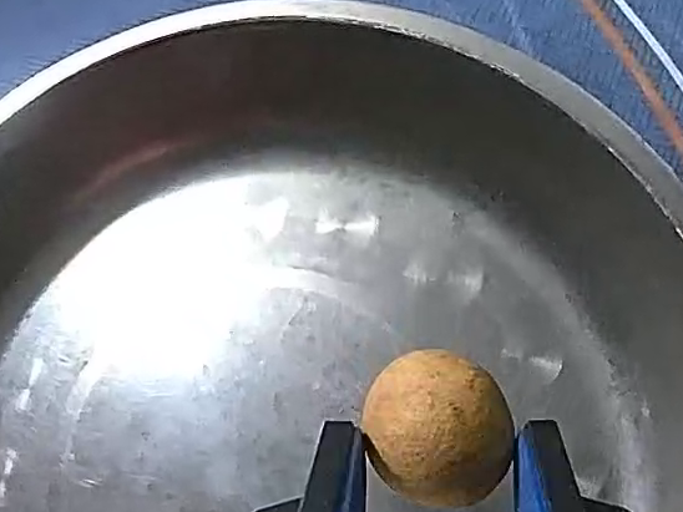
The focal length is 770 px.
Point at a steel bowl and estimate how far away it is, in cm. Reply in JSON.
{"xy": [105, 334], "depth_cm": 18.6}
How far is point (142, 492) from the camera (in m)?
0.172
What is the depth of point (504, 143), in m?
0.175
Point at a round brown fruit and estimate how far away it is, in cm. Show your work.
Pixel: (436, 417)
Edges: (419, 350), (458, 506)
Apparent size = sqrt((458 - 419)**2 + (506 - 350)**2) = 161 px
Real size ~ 2.5 cm
Distance from the camera = focal length * real size / apparent size = 770 * 2.5 / 161 = 12.0 cm
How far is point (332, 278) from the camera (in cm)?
18.7
